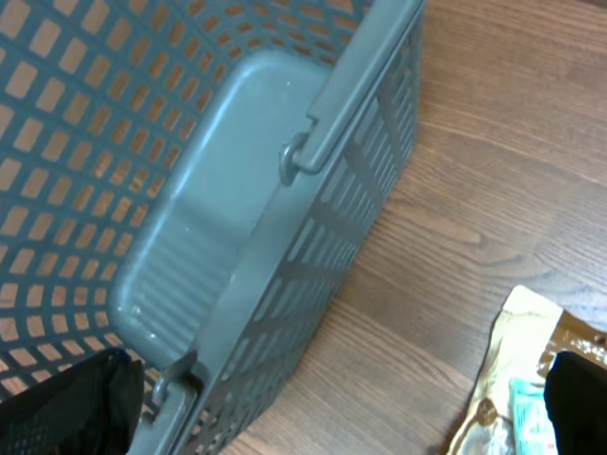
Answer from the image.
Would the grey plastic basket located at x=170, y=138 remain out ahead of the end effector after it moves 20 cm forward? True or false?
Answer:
true
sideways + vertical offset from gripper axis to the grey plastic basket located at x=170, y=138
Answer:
6.8 in to the left, then 1.4 in down
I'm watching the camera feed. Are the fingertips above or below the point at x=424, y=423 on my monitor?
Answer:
above
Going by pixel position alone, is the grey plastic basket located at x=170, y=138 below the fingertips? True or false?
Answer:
false
